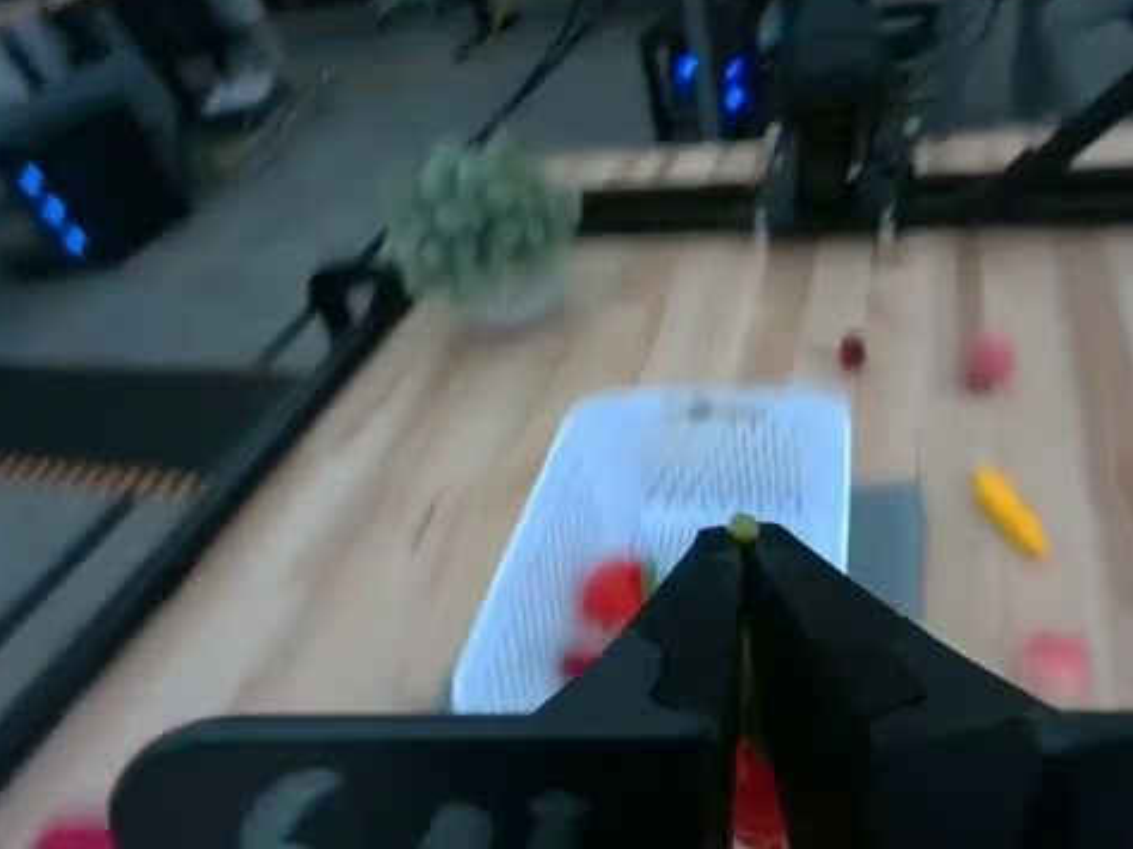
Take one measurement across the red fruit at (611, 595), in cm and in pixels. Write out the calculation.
True size: about 3.5 cm
Edge pixels: (609, 627), (615, 558)
Apparent size = sqrt((615 - 609)^2 + (627 - 558)^2) = 69 px
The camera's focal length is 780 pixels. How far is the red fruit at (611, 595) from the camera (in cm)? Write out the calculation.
Distance from the camera = focal length * true size / apparent size = 780 * 3.5 / 69 = 39.6 cm
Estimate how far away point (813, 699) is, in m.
0.072
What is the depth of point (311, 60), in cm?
493.7
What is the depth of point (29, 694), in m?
0.430
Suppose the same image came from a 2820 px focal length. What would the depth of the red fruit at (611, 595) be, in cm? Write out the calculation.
Distance from the camera = focal length * true size / apparent size = 2820 * 3.5 / 69 = 143.0 cm
